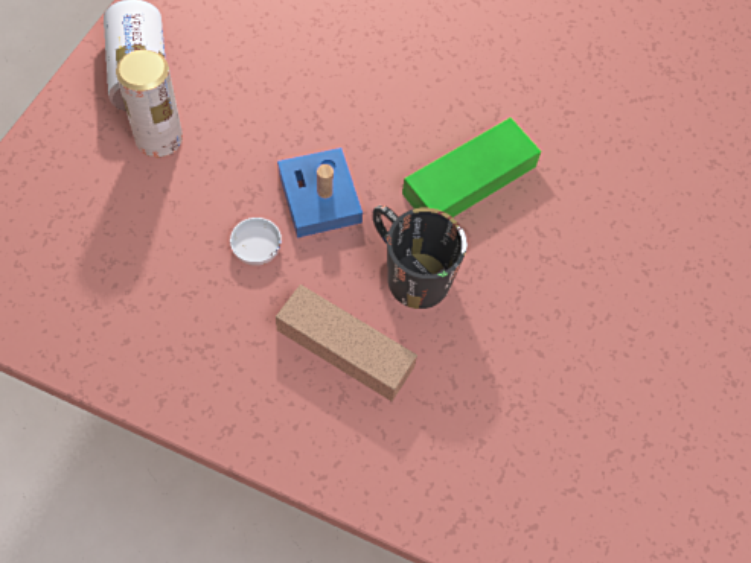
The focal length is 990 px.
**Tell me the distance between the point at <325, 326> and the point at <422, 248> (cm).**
14.7

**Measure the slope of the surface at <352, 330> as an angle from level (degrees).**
0

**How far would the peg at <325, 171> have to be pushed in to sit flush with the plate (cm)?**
4.3

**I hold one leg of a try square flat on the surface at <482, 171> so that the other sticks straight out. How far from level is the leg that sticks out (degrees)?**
90

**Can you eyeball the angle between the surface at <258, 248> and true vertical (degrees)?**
90

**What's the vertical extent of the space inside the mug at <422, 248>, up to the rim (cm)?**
8.4

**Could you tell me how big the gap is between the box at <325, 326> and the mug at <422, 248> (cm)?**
5.1

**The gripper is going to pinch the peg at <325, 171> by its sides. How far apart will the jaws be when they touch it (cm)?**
1.7

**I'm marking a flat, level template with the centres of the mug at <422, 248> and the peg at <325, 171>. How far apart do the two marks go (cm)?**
14.1

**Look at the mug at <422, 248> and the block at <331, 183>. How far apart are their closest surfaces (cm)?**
2.2

